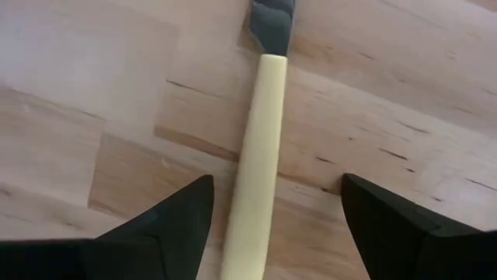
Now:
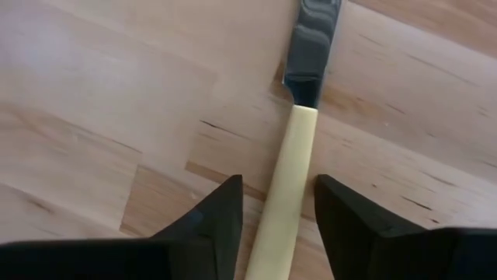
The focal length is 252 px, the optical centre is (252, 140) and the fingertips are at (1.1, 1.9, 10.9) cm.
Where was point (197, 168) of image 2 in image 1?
[167, 133]
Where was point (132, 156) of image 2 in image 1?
[95, 125]
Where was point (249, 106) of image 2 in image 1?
[218, 62]
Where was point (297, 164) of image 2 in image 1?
[269, 119]
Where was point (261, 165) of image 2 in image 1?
[233, 124]
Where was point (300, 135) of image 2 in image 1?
[270, 87]
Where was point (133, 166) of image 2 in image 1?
[97, 135]
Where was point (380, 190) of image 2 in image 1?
[357, 142]
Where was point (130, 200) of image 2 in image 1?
[96, 173]
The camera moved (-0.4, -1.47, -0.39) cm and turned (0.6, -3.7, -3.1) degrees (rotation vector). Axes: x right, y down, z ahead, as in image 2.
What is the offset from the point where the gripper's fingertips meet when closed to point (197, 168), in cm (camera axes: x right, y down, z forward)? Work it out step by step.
Same point in image 1: (167, 133)
Lens distortion: small
With the camera's turn undone = (167, 133) rotated by (-0.6, 3.7, 3.1) degrees = (185, 132)
Shift in y = 132 - 168 = -36 px
Pixels from centre = 132 - 140 = -8 px
Depth = (focal length · move down - pixels from centre · move ahead) / shift = (252 · (-1.47) - (-8) · (-0.39)) / (-36) = (-370.44 - 3.12) / (-36) = -373.56 / (-36) = 10.4 cm
Right of the camera = (x - centre x) · depth / focal length = (197 - 252) · 10.4 / 252 = -2.3 cm
Down from the camera = (y - centre y) · depth / focal length = (168 - 140) · 10.4 / 252 = 1.2 cm
From the fingertips = (right, down, depth) - fingertips = (-2.3, 1.2, 10.4) - (1.1, 1.9, 10.9) = (-3.4, -0.7, -0.5) cm
Would the fingertips close on that exact spot? maybe
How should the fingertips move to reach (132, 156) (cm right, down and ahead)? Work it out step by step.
Same point in image 1: (95, 125)
Lens distortion: small
With the camera's turn undone = (95, 125) rotated by (-0.6, 3.7, 3.1) degrees = (118, 120)
Shift in y = 120 - 156 = -36 px
Pixels from centre = 120 - 140 = -20 px
Depth = (focal length · move down - pixels from centre · move ahead) / shift = (252 · (-1.47) - (-20) · (-0.39)) / (-36) = (-370.44 - 7.8) / (-36) = -378.24 / (-36) = 10.5 cm
Right of the camera = (x - centre x) · depth / focal length = (132 - 252) · 10.5 / 252 = -5.0 cm
Down from the camera = (y - centre y) · depth / focal length = (156 - 140) · 10.5 / 252 = 0.7 cm
From the fingertips = (right, down, depth) - fingertips = (-5.0, 0.7, 10.5) - (1.1, 1.9, 10.9) = (-6.1, -1.2, -0.4) cm
Would the fingertips close on that exact spot? no
